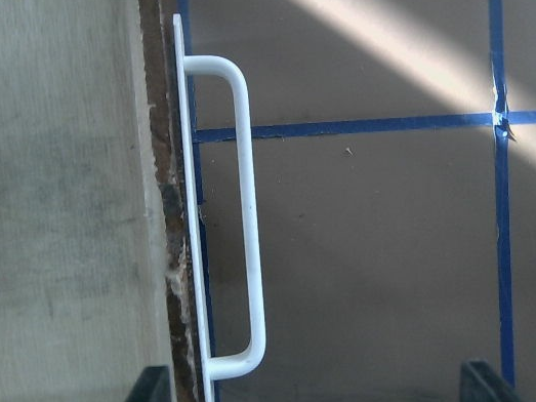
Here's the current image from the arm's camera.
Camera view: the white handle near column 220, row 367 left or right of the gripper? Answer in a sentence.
Relative to the gripper, the white handle near column 220, row 367 is on the left.
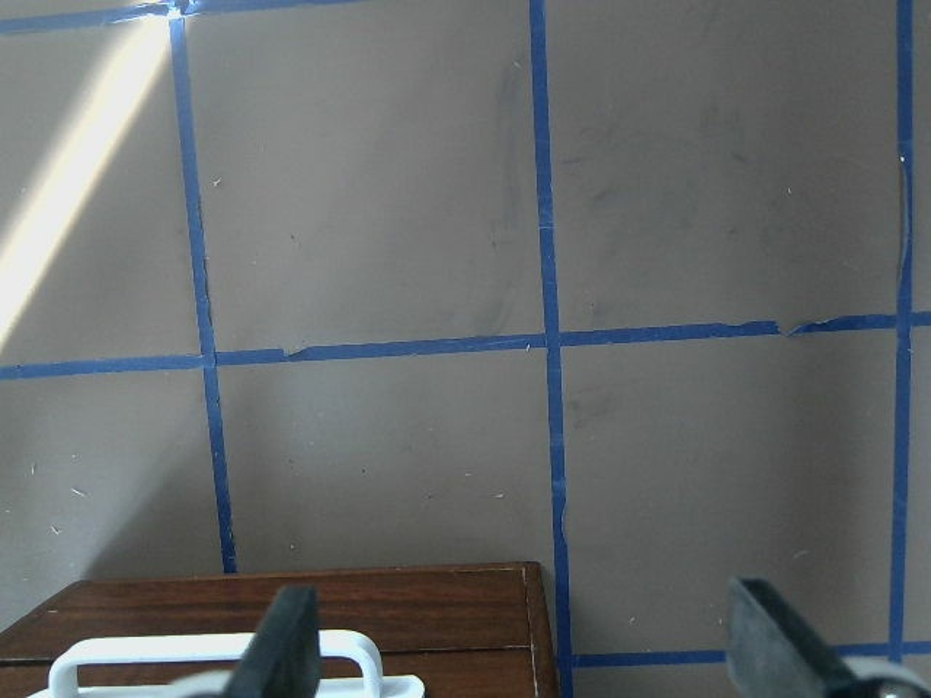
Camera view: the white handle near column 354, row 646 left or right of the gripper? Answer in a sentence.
Relative to the gripper, the white handle near column 354, row 646 is on the left.
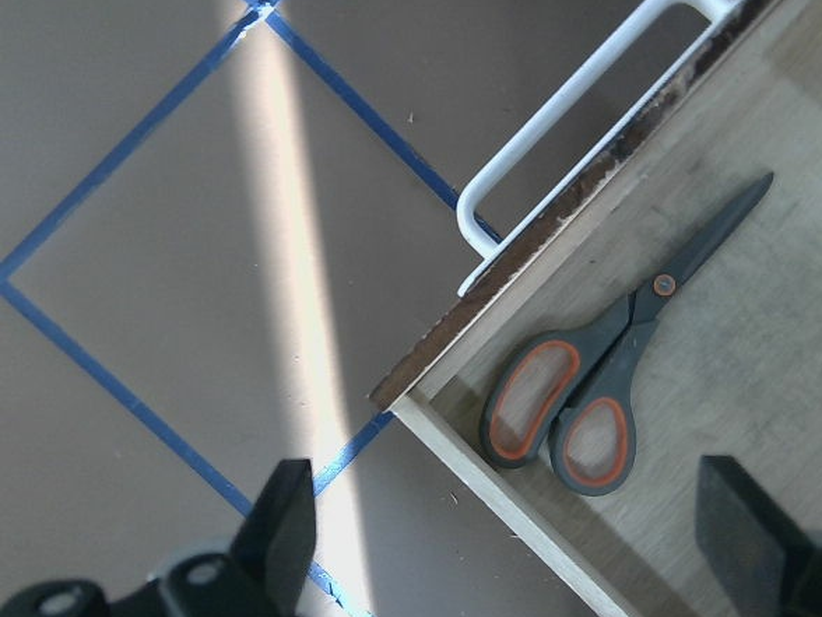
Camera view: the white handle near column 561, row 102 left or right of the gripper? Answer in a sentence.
Relative to the gripper, the white handle near column 561, row 102 is on the right.
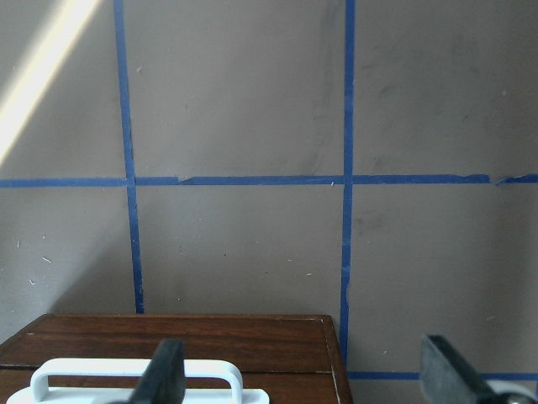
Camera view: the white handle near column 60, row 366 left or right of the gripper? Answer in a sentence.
Relative to the gripper, the white handle near column 60, row 366 is on the left.
